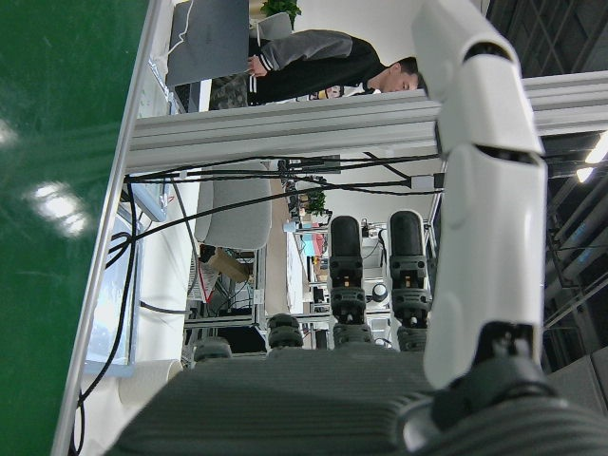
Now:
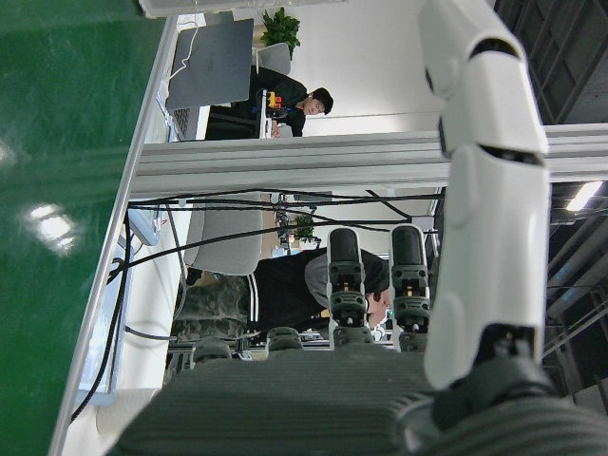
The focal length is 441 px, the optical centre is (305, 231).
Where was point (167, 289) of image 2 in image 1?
[179, 263]
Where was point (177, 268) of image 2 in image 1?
[188, 243]
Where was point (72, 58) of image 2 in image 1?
[56, 28]
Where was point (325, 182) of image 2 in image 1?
[324, 146]
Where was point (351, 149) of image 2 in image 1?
[347, 111]
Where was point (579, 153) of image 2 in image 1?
[581, 102]
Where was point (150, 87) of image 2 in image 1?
[141, 58]
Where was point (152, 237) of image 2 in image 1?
[160, 213]
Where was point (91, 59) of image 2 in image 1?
[76, 29]
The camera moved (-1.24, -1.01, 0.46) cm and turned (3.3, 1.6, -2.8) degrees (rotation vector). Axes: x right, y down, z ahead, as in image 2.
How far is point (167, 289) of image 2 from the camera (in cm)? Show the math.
Match in image 1: (179, 263)
Lens distortion: small
With the camera's turn undone = (179, 263) rotated by (-3.3, -1.6, 2.8) degrees = (163, 282)
Shift in y = 282 − 289 = -7 px, too small to triangulate
Estimated depth ≈ 112.8 cm
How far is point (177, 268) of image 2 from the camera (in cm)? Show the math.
Match in image 1: (188, 243)
Lens distortion: small
With the camera's turn undone = (188, 243) rotated by (-3.3, -1.6, 2.8) degrees = (173, 263)
Shift in y = 263 − 268 = -5 px, too small to triangulate
Estimated depth ≈ 120.1 cm
